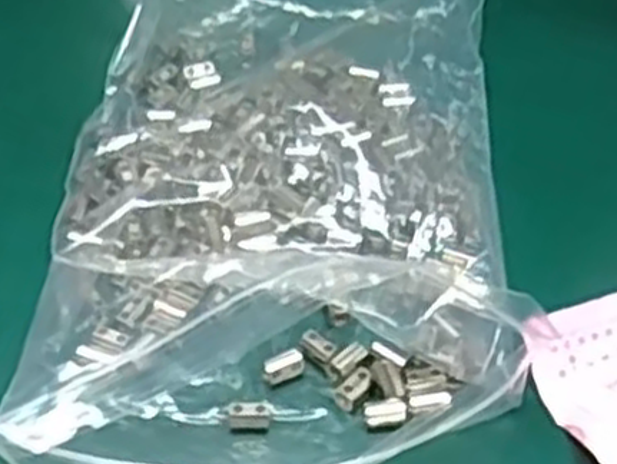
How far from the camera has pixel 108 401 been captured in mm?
373

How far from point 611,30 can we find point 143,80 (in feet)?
0.773

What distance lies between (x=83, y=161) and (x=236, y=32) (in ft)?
0.377

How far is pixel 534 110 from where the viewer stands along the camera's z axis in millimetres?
507

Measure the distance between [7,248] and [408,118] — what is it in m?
0.184

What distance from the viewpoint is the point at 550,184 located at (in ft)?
1.583

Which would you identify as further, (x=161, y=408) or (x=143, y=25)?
(x=143, y=25)

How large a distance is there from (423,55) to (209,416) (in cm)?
21.2

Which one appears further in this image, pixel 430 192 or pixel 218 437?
pixel 430 192

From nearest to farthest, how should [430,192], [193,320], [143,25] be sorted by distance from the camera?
[193,320] → [430,192] → [143,25]

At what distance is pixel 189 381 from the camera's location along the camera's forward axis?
1.267 ft

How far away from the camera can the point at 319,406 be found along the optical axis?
0.379 meters

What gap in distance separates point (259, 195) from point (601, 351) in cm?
14.9

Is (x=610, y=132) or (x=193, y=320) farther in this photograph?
(x=610, y=132)

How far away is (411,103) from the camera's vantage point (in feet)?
1.602

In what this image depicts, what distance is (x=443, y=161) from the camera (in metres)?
0.457

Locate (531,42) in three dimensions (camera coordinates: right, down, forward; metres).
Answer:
(0.112, -0.095, 0.530)

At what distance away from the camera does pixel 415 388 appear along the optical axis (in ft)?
1.233

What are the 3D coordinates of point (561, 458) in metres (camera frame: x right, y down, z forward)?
(0.089, 0.079, 0.362)

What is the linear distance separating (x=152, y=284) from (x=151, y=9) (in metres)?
0.156

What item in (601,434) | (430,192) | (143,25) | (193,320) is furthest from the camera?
(143,25)

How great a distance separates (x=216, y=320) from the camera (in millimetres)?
402

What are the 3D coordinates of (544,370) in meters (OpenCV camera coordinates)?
(0.088, 0.051, 0.387)
